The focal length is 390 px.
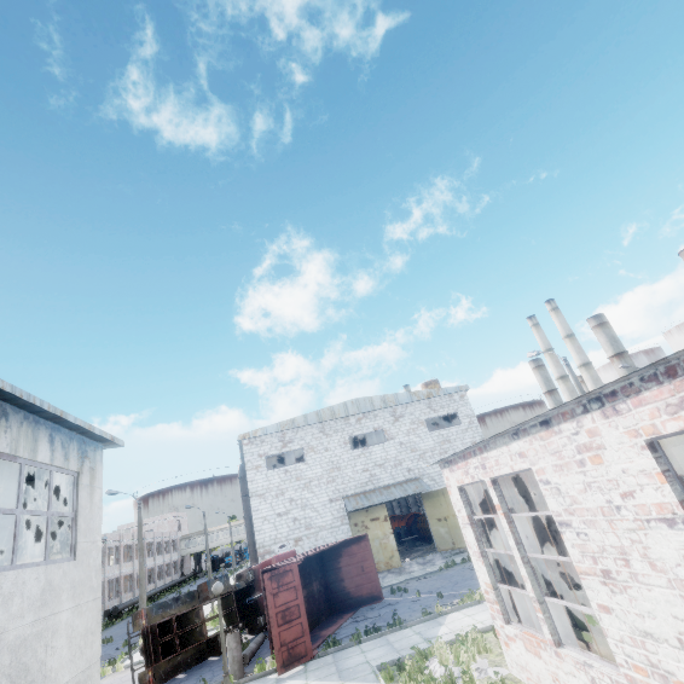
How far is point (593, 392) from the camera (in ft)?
17.5

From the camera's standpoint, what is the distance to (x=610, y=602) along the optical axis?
19.8 feet

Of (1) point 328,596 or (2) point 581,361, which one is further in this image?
(2) point 581,361

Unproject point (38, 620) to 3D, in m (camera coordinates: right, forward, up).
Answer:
(-6.06, 7.70, -5.57)

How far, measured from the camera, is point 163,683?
611 inches

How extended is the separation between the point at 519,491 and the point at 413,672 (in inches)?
226

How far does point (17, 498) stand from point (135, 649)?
22673mm

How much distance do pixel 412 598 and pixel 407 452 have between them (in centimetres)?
1206

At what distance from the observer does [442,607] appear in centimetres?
1621

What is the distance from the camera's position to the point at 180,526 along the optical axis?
7787 cm

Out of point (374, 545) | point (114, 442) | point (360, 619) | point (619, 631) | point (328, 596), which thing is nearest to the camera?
point (619, 631)

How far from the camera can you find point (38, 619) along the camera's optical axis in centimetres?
770

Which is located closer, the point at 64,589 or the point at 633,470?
the point at 633,470

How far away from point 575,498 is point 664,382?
8.86 feet

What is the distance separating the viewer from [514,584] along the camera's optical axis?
1018 cm

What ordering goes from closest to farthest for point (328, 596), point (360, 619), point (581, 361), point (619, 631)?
point (619, 631), point (360, 619), point (328, 596), point (581, 361)

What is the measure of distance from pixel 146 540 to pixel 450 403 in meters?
53.1

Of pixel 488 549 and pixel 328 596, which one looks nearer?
pixel 488 549

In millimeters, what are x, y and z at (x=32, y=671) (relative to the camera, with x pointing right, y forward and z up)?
(-5857, 7306, -6230)

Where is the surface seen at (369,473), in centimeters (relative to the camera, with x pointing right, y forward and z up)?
(200, 2912, -985)

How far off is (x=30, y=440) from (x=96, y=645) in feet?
18.2

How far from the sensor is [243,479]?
110 feet

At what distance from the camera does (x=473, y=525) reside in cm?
1027
